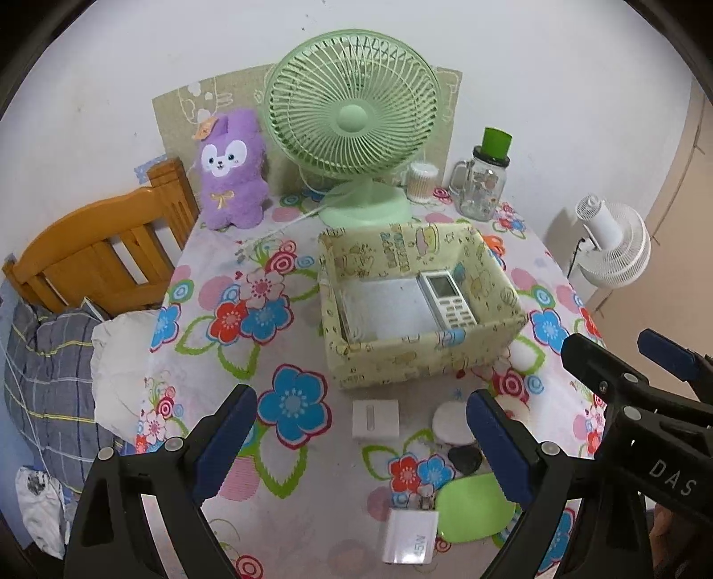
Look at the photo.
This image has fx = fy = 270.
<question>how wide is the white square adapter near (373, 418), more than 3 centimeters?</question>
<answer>yes</answer>
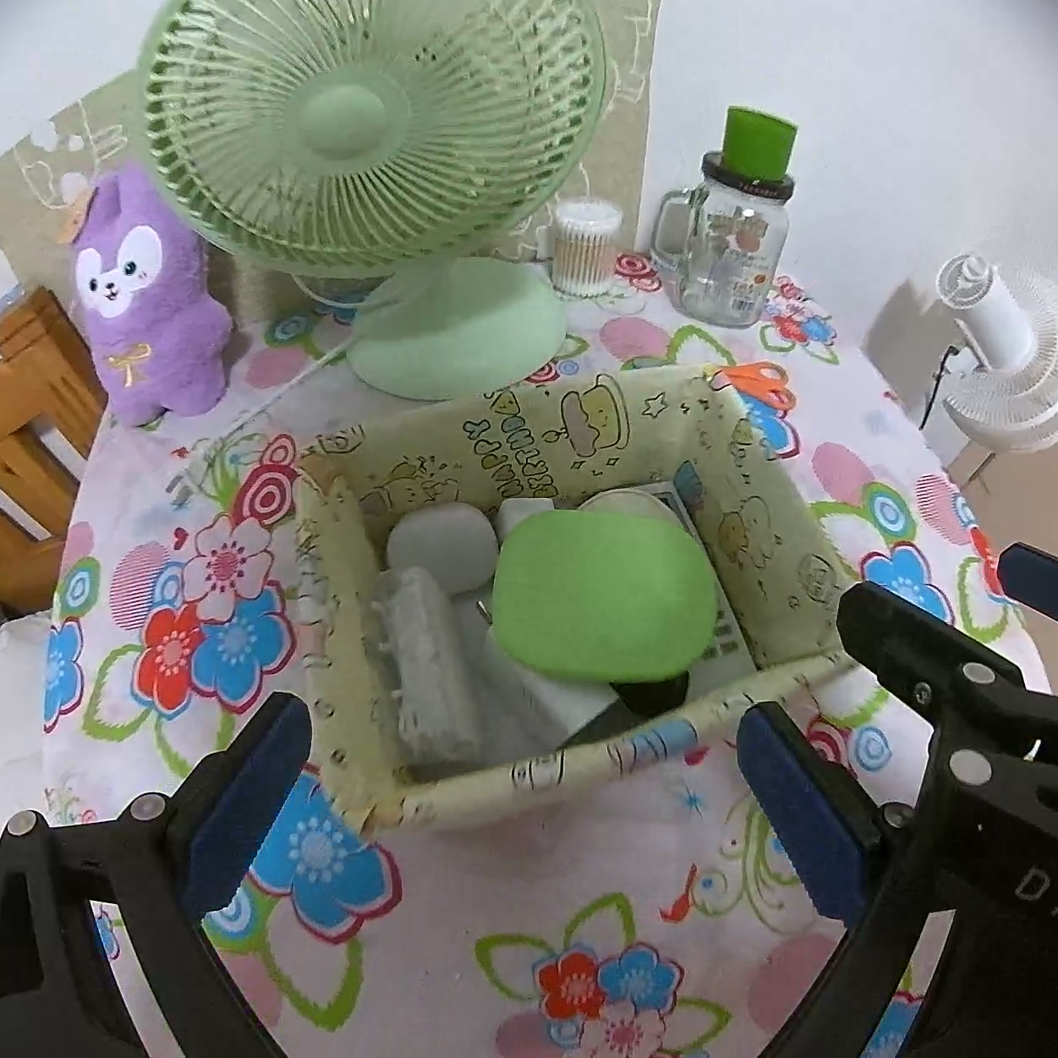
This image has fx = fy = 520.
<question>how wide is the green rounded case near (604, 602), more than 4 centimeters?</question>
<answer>yes</answer>
